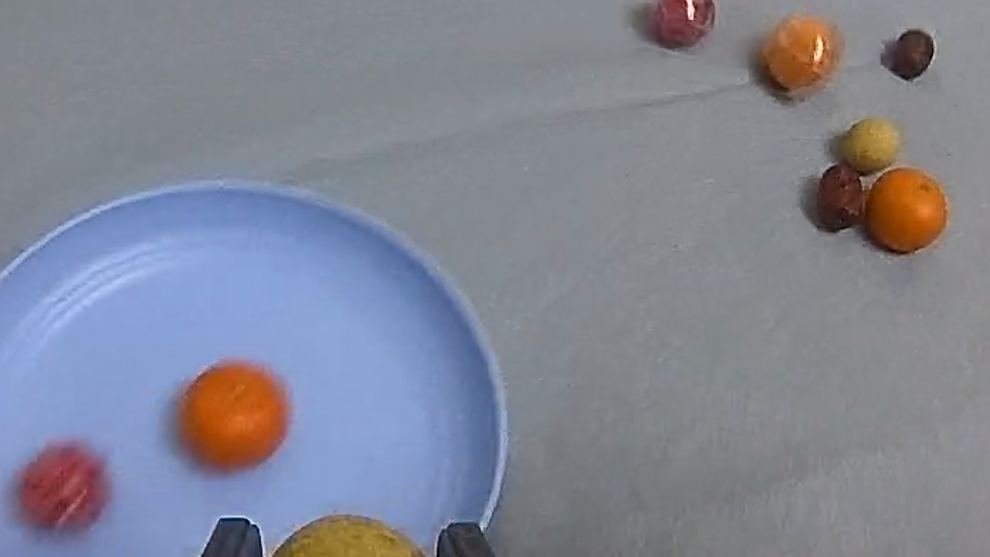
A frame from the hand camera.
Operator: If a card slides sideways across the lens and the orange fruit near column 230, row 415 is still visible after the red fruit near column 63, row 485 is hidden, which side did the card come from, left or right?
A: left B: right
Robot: A
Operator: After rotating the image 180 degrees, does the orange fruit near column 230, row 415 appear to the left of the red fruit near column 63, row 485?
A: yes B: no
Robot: A
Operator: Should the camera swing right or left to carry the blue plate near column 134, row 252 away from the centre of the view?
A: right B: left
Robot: A
